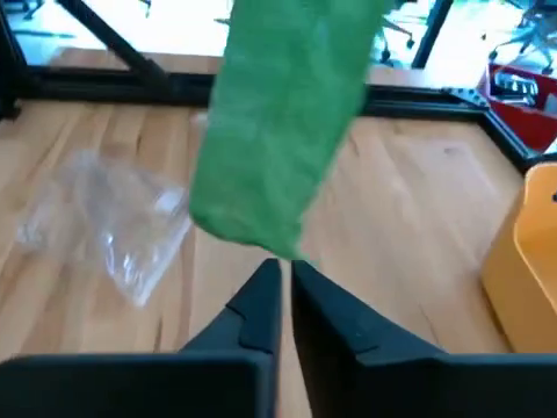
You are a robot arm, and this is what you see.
### Checking: how far is the spot at (514, 20) from my camera right now?
(1) 204.7 centimeters (2) 316.0 centimeters
2

### If I drew a straight line from the spot at (518, 86) to the spot at (130, 267), how long would it be?
(1) 263.3 centimeters (2) 512.6 centimeters
1

### Less than 200 centimeters from the camera: is that where the spot at (511, 24) is?
(1) Yes (2) No
2

### Do you think the spot at (508, 331) or the spot at (464, 186) is closer to the camera?
(1) the spot at (508, 331) (2) the spot at (464, 186)
1

### How far away does the spot at (130, 267) sit from the point where this was shot?
(1) 4.1 centimeters (2) 17.0 centimeters (3) 8.3 centimeters (4) 34.8 centimeters
4

